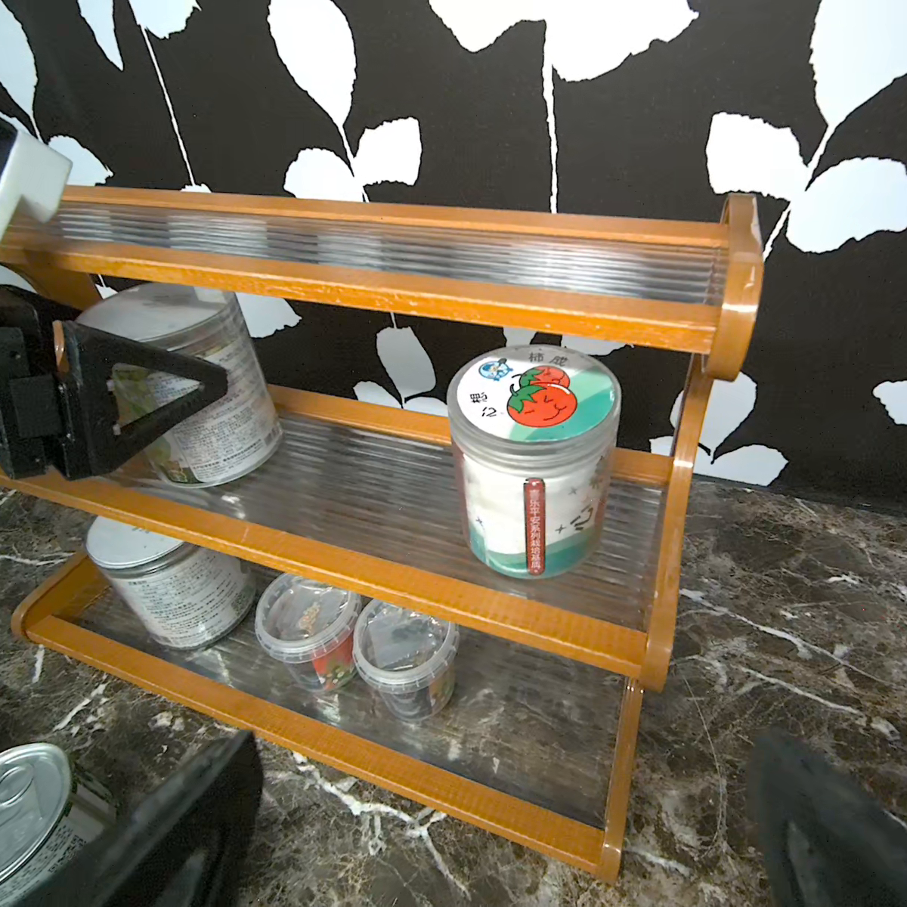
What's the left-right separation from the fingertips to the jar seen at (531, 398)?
0.6 inches to the right
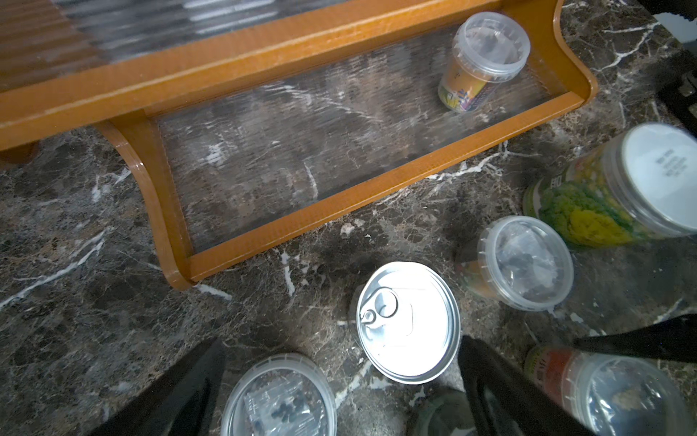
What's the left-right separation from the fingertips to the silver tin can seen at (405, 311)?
1.8 inches to the right
